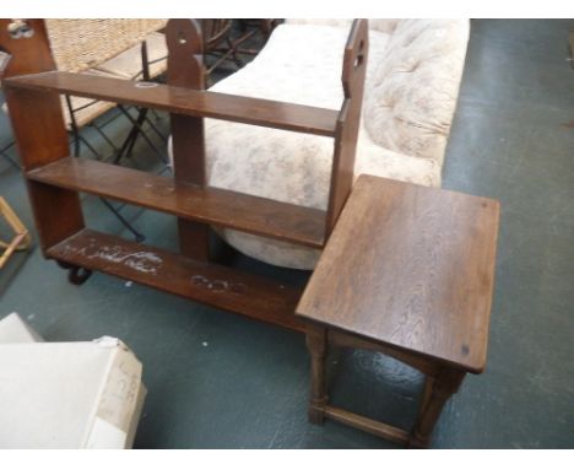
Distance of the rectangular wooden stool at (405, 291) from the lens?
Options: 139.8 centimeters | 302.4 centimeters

139.8 centimeters

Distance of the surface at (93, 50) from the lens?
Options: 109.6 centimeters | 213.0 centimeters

213.0 centimeters

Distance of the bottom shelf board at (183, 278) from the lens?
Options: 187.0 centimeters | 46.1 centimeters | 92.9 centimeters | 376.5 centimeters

187.0 centimeters

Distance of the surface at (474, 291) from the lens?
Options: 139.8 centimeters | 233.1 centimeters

139.8 centimeters

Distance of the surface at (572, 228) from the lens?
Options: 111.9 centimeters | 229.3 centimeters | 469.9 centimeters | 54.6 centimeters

229.3 centimeters

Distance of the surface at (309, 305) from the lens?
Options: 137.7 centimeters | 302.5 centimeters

137.7 centimeters

